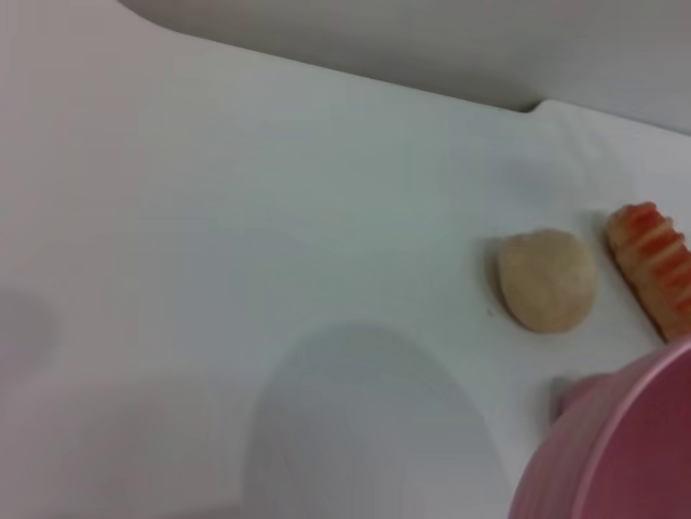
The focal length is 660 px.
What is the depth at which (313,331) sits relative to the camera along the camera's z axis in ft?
1.007

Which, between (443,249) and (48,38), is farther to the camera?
(443,249)

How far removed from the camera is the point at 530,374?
382 mm

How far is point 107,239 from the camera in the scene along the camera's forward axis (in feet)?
0.884

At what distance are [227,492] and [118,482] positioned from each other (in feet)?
0.134

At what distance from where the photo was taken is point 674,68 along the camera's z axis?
0.561 m

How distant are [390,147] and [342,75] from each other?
2.21 inches

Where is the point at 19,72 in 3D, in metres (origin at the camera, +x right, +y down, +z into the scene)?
(-0.136, -0.081, 0.283)

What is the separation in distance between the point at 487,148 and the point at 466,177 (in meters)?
0.047

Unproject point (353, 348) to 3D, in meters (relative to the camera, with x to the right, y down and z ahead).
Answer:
(0.007, 0.041, 0.315)

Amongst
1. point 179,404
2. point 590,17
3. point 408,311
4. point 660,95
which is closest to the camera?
point 179,404

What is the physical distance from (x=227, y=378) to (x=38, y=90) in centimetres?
14.8

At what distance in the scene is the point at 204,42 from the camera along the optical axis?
359 millimetres

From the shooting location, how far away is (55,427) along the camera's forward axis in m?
0.225

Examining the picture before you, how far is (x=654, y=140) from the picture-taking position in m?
0.660

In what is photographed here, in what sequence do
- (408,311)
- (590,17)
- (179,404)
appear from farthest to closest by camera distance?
(590,17)
(408,311)
(179,404)

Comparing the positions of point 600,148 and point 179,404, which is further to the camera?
point 600,148

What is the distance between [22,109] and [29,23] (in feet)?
0.166

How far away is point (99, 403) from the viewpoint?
237 mm

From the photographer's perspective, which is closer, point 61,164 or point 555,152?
point 61,164

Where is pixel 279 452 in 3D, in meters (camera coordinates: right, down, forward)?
(-0.024, 0.077, 0.267)

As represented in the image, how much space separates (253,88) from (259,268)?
4.52 inches

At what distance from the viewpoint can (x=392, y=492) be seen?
289 millimetres
